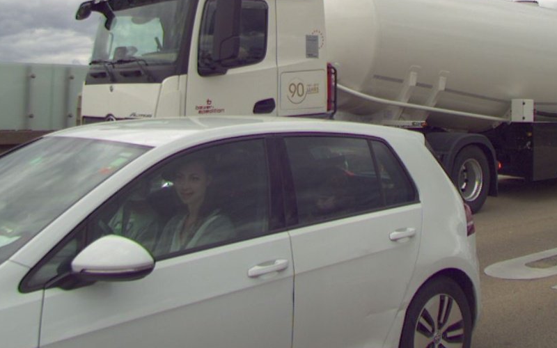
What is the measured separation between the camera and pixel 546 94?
11.6 meters

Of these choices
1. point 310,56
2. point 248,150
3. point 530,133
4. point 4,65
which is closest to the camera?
point 248,150

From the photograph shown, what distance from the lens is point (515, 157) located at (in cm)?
1176

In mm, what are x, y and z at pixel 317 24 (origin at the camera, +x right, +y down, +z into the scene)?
(451, -1684, 7965)

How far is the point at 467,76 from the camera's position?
1024cm

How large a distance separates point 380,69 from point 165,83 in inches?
129

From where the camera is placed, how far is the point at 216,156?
2.93 meters

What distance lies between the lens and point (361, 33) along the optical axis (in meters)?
9.19

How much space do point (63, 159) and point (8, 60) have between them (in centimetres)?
732

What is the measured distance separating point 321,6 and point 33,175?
196 inches

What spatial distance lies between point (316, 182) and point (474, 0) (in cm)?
719

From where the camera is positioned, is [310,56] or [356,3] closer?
[310,56]

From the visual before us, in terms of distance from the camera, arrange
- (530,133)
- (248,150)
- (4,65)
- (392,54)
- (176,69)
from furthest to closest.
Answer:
(530,133), (4,65), (392,54), (176,69), (248,150)

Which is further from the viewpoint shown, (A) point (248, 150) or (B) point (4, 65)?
(B) point (4, 65)

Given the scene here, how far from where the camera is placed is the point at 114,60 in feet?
26.6

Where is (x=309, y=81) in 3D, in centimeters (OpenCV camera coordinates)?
(36, -104, 794)

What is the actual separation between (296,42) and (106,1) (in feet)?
8.05

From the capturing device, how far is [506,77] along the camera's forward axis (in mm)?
10792

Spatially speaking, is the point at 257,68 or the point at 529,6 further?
the point at 529,6

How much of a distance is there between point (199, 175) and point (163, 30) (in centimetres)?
596

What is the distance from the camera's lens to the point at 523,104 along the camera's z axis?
10972 mm

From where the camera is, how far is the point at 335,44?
9473 millimetres

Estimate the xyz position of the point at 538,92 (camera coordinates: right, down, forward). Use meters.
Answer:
(4.31, -1.32, 11.46)
